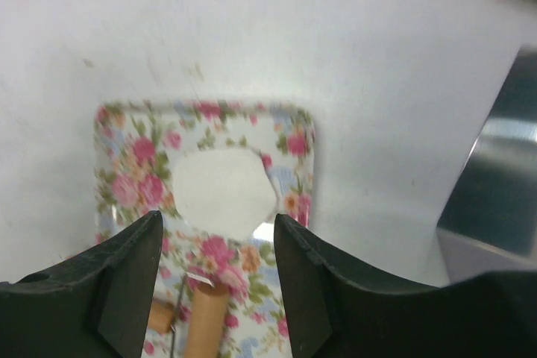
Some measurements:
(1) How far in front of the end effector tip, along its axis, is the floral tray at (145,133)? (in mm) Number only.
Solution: 156
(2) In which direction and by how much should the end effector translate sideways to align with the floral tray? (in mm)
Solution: 73 to the left
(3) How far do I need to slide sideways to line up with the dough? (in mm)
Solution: 4 to the right
